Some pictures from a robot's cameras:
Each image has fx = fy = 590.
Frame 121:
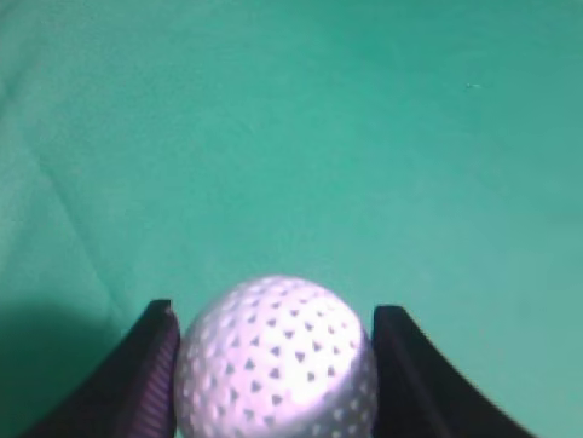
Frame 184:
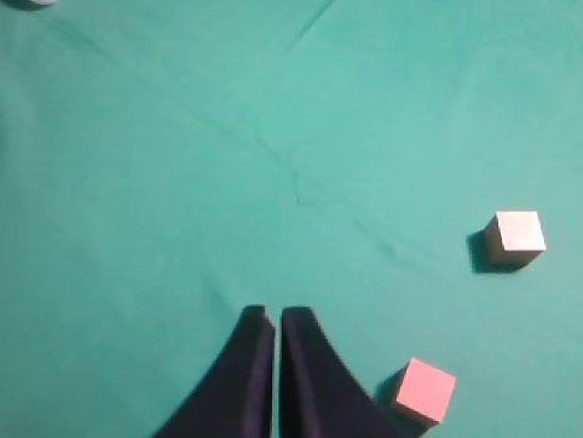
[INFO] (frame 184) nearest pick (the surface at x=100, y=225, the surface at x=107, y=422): the surface at x=107, y=422
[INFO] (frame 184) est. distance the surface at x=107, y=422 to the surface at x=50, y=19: 38.6 cm
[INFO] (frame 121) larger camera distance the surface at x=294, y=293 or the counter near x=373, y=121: the counter near x=373, y=121
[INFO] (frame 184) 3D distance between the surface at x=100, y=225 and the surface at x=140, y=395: 13.6 cm
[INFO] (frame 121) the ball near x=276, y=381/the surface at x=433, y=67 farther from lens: the surface at x=433, y=67
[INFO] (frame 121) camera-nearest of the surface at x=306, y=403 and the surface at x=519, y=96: the surface at x=306, y=403
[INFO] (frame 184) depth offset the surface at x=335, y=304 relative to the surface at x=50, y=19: -12.8 cm
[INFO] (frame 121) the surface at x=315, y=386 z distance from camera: 9.9 cm
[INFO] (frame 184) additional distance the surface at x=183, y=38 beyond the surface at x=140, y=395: 14.5 cm
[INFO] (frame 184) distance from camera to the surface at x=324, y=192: 48.2 cm
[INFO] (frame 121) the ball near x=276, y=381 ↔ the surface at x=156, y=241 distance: 20.3 cm
